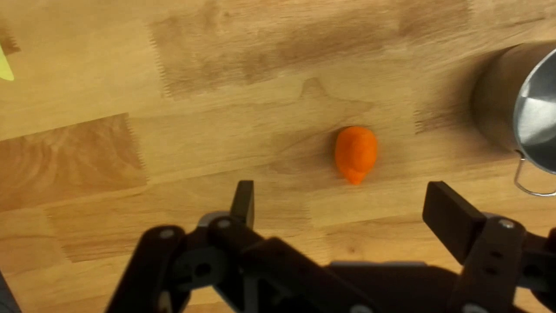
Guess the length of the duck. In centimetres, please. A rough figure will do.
5 cm
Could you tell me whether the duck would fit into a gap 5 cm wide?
yes
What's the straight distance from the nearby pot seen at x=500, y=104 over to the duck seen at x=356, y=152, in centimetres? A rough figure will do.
11 cm
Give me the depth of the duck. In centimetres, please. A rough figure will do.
26 cm
